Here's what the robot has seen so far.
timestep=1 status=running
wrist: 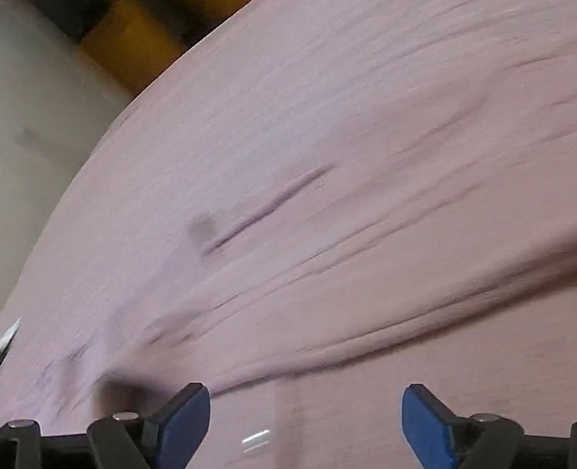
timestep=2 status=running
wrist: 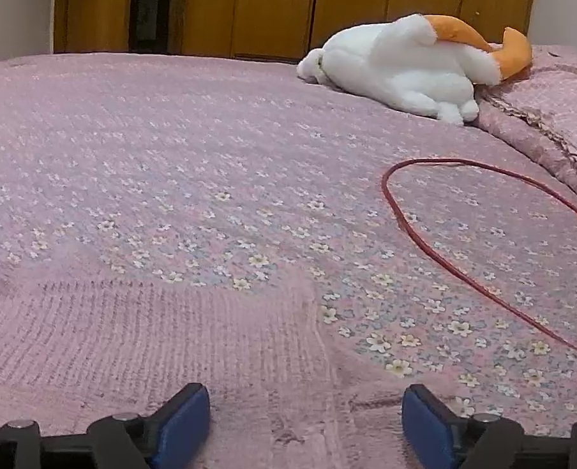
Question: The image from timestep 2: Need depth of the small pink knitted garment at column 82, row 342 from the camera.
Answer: about 17.4 cm

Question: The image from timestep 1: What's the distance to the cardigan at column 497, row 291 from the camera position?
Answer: about 18.1 cm

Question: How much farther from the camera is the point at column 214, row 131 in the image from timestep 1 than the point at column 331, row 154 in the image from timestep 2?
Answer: 11.1 cm

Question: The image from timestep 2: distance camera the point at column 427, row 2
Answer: about 236.8 cm

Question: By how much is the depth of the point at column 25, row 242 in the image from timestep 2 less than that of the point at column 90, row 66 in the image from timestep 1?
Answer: 303.3 cm

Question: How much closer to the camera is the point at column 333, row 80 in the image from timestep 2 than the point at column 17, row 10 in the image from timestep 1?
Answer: 191.3 cm

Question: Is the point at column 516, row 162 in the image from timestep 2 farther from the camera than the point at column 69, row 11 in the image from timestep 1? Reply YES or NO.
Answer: NO

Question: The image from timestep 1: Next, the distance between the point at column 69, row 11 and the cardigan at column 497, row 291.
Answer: about 318.7 cm

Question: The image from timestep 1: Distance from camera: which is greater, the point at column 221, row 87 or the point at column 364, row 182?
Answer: the point at column 221, row 87

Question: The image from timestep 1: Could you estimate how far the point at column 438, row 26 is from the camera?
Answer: about 38.1 cm

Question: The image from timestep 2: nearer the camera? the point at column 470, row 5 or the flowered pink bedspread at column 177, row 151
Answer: the flowered pink bedspread at column 177, row 151

